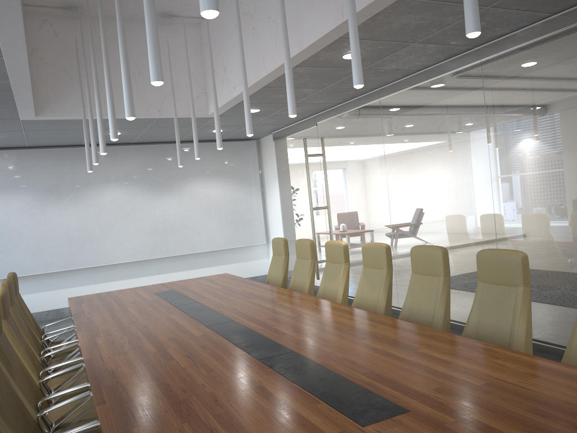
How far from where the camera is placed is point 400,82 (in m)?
7.16

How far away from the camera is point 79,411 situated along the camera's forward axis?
3.90m

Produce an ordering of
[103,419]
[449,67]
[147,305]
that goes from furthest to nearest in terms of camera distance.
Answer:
[449,67], [147,305], [103,419]

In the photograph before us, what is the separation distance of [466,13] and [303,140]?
23.8 ft

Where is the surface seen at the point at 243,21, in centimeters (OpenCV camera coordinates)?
(-59, -258, 662)

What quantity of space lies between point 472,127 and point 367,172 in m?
2.30

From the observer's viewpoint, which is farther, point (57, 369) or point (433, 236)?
point (433, 236)

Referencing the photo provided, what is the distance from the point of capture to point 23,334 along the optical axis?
4956 millimetres

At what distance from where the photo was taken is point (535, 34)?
5180 mm

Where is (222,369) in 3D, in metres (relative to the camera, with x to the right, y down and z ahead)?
(-0.42, 0.97, 3.17)

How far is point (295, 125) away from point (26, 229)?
5.71 metres

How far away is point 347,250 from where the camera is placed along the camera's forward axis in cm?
572

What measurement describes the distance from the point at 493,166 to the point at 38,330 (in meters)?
5.82

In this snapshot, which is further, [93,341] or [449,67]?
[449,67]

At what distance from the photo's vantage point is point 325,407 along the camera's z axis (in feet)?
8.00

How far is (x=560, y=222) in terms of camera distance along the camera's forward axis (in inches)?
203

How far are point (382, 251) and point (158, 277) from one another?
7.27 metres

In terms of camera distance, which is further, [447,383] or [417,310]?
[417,310]

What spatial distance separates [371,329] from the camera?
3.77 m

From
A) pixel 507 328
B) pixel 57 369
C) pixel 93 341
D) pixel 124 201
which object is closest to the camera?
pixel 507 328

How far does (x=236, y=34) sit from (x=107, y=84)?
286cm

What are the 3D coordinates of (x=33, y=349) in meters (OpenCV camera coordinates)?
(-2.53, 1.32, 4.97)

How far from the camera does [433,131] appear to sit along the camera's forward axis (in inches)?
264
